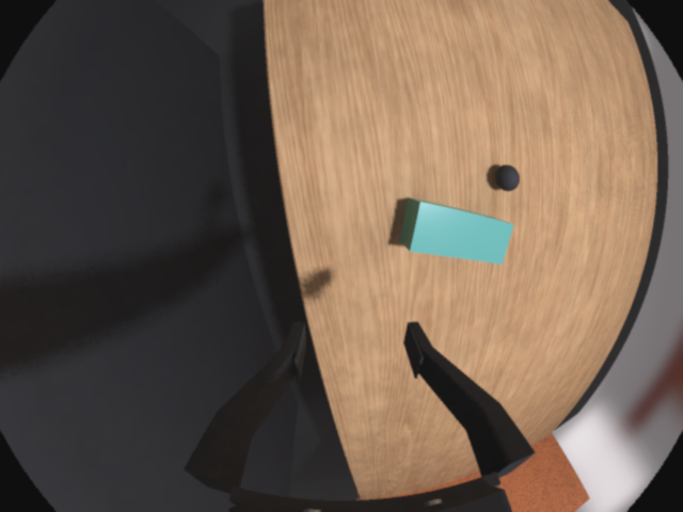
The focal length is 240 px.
What distance separates the ball at pixel (507, 177) from the block at pixel (454, 233)?
A. 406 millimeters
B. 193 millimeters
C. 92 millimeters
=> C.
Work out how far pixel (463, 190) is from the camera's viewpoint.
A. 459 millimeters
B. 231 millimeters
=> B.
Guess how far the ball at pixel (507, 177) is from the lens.
A. 200 millimeters
B. 103 millimeters
C. 53 millimeters
D. 27 millimeters
=> A.
Please tell me the depth of the block at pixel (454, 233) as seen from the camera.
A. 456 millimeters
B. 210 millimeters
C. 310 millimeters
=> B.
pixel (225, 80) further than 400 millimeters from cam
A. No
B. Yes
=> B.
Report the point-to-point distance between pixel (551, 176) and pixel (463, 190).
A. 159 millimeters
B. 549 millimeters
C. 295 millimeters
=> A.
How much distance separates the camera from pixel (95, 299)?
A. 221 millimeters
B. 313 millimeters
=> A.
Pixel (569, 149) from pixel (225, 80), distance?
A. 511 millimeters
B. 1049 millimeters
C. 732 millimeters
D. 356 millimeters
=> B.
